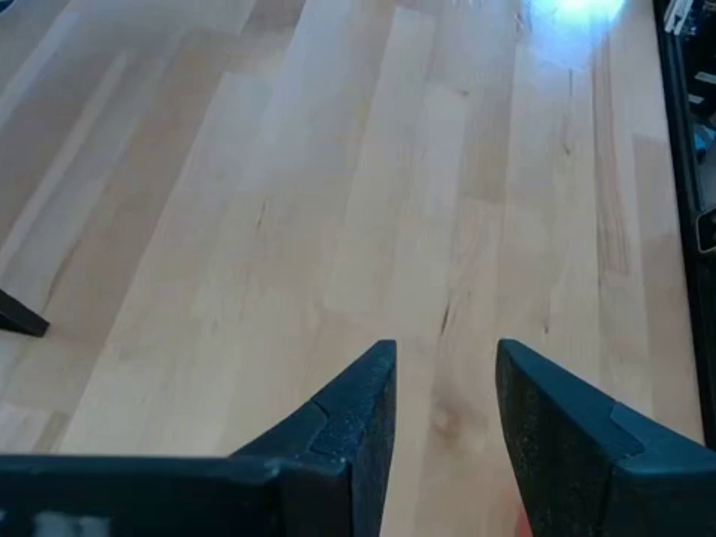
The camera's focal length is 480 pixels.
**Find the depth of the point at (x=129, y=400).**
338 mm or so.

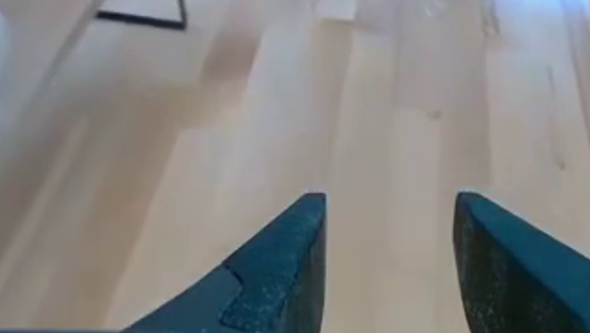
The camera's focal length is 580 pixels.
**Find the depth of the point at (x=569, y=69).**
582 mm or so.

